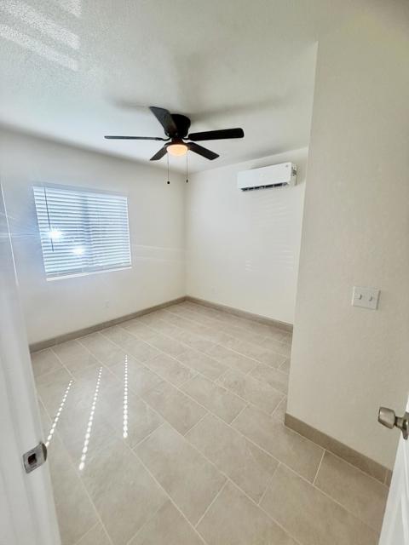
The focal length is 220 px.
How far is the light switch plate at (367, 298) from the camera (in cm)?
123.6
